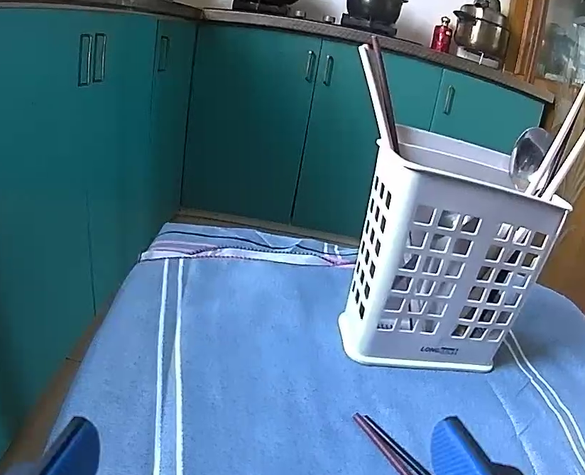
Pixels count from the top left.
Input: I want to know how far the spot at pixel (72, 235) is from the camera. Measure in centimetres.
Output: 78.0
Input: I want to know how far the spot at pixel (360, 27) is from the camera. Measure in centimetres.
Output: 148.0
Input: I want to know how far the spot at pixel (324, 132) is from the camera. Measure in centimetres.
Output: 147.1
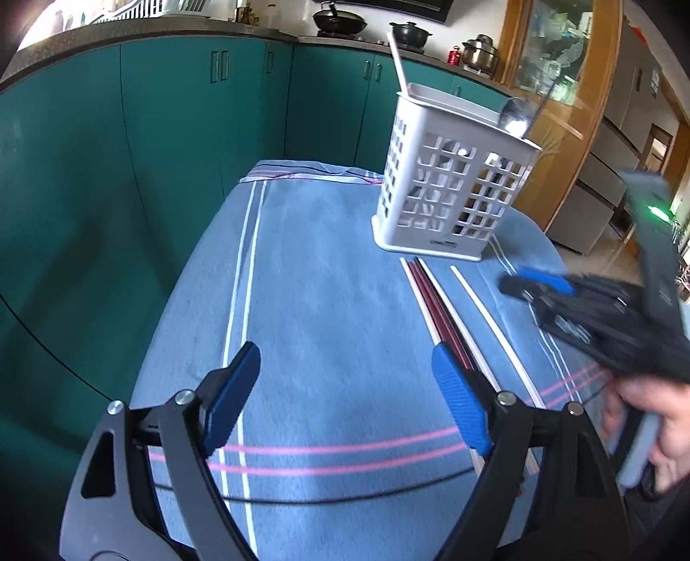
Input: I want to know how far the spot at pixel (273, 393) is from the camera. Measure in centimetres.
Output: 16.0
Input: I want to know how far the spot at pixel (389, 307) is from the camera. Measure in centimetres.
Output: 22.9
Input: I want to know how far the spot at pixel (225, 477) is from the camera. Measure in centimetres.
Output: 11.3
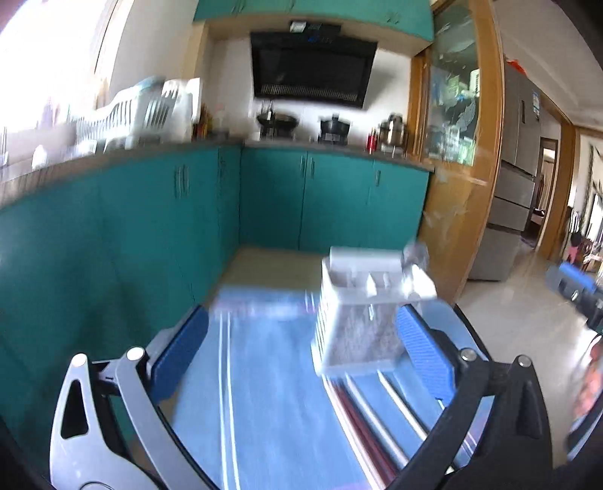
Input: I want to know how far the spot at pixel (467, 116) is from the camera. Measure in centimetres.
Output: 92.1
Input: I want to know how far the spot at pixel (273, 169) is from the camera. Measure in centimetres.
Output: 139.3
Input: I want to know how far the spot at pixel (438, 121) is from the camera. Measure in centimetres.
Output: 126.4
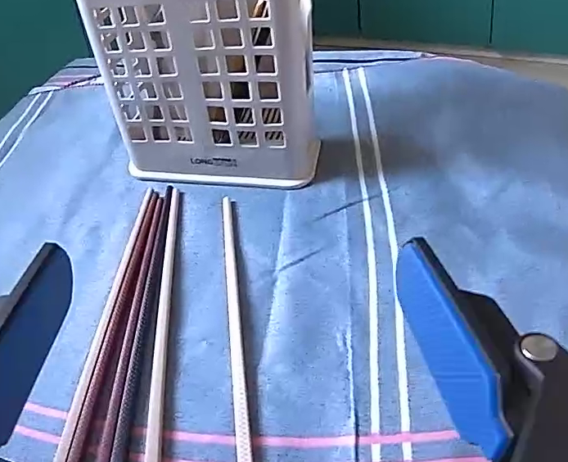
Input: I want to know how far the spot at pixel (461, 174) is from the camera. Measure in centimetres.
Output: 32.2
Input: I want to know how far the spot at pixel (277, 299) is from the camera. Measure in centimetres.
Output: 27.2
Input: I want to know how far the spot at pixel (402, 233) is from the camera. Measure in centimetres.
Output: 29.4
